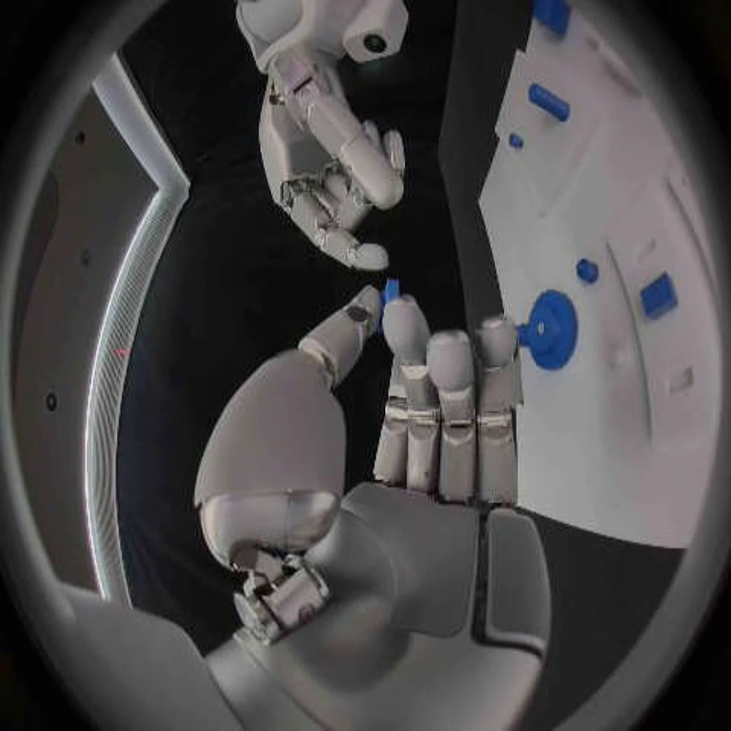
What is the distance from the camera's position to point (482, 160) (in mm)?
270

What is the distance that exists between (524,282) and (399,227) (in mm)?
635

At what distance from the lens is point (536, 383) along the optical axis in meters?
0.178

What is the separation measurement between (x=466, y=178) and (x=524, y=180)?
246 mm

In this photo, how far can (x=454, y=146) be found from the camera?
38.8cm

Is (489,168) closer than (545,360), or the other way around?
(545,360)

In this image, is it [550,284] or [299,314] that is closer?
[550,284]

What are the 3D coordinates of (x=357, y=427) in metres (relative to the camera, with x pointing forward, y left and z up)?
(0.563, 0.035, -0.134)

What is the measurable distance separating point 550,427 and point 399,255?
657 millimetres

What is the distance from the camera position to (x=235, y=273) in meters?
0.762

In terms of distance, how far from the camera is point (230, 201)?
2.933ft

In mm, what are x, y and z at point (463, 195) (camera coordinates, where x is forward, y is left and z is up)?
(381, -212, 309)

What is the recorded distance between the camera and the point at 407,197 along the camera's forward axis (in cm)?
76.4

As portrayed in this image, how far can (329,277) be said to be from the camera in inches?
27.74

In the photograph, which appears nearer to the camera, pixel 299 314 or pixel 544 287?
pixel 544 287

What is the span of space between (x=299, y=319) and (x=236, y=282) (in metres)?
0.372

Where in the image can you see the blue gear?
(549, 325)

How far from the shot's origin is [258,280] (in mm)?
738
